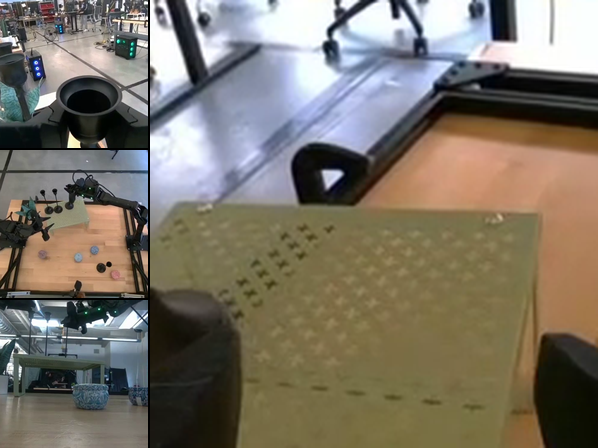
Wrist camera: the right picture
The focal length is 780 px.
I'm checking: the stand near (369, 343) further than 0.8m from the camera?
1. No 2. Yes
1. No
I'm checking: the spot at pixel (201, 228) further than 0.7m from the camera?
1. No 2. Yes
1. No
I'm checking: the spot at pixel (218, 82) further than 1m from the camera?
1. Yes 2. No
1. Yes
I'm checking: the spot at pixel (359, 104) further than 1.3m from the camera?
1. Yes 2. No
1. Yes
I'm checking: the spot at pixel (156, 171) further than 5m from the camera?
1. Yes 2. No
2. No
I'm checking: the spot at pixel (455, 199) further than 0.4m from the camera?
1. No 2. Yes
2. Yes
